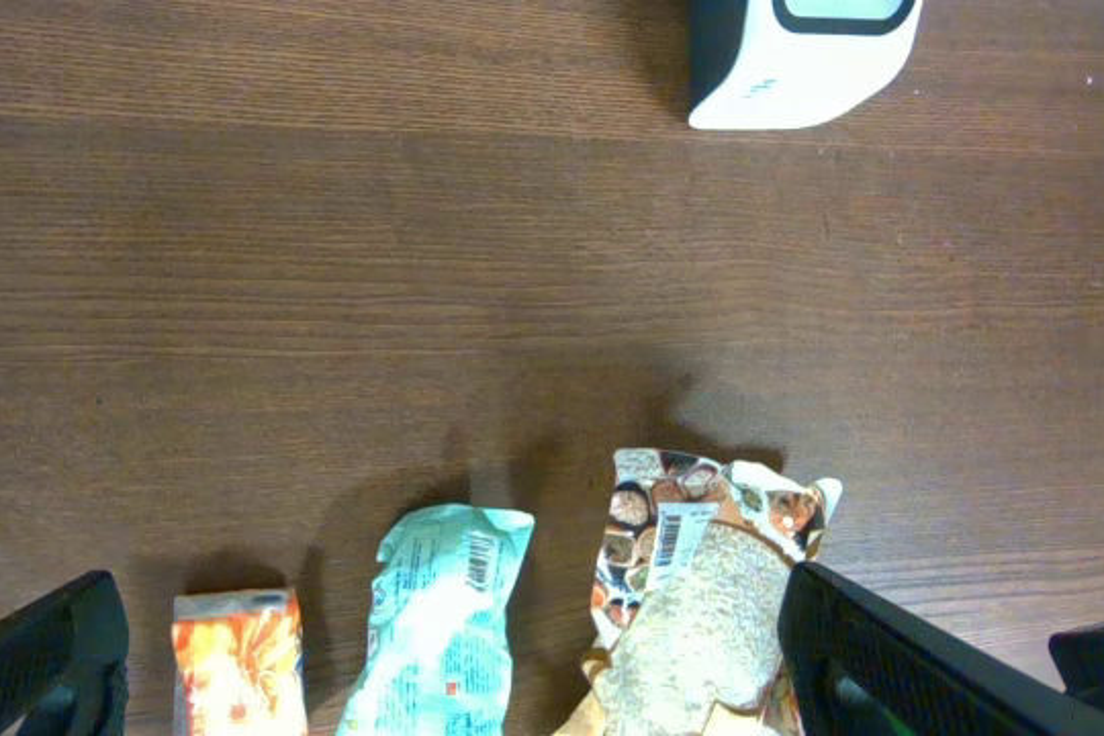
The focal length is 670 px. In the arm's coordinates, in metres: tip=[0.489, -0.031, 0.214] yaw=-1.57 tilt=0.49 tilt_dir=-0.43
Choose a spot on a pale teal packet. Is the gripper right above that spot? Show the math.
Pale teal packet: at (436, 675)
Going straight down, the gripper lands at: (351, 434)
Error right in the picture ≈ 0.036 m
Error up in the picture ≈ -0.102 m
Picture right, in the arm's axes = (cos(yaw), sin(yaw)) = (cos(-1.57), sin(-1.57)) = (0.001, -1.000)
Picture up, in the arm's axes = (-sin(yaw), cos(yaw)) = (1.000, 0.001)
Move = error right · picture right + error up · picture up = 0.036 · (0.001, -1.000) + (-0.102) · (1.000, 0.001) = (-0.102, -0.036) m
New position = tip + move = (0.489, -0.031) + (-0.102, -0.036) = (0.387, -0.067) m
Length of the move = √((-0.102)² + (-0.036)²) = 0.108 m
Lined up (within 0.02 m)? 0.108 ≥ 0.02, so no
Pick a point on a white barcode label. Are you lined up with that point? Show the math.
White barcode label: at (685, 518)
Going straight down, the gripper lands at: (351, 434)
Error right in the picture ≈ 0.150 m
Error up in the picture ≈ -0.035 m
Picture right, in the arm's axes = (cos(yaw), sin(yaw)) = (cos(-1.57), sin(-1.57)) = (0.001, -1.000)
Picture up, in the arm's axes = (-sin(yaw), cos(yaw)) = (1.000, 0.001)
Move = error right · picture right + error up · picture up = 0.150 · (0.001, -1.000) + (-0.035) · (1.000, 0.001) = (-0.035, -0.150) m
New position = tip + move = (0.489, -0.031) + (-0.035, -0.150) = (0.454, -0.181) m
Length of the move = √((-0.035)² + (-0.150)²) = 0.154 m
Lined up (within 0.02 m)? 0.154 ≥ 0.02, so no
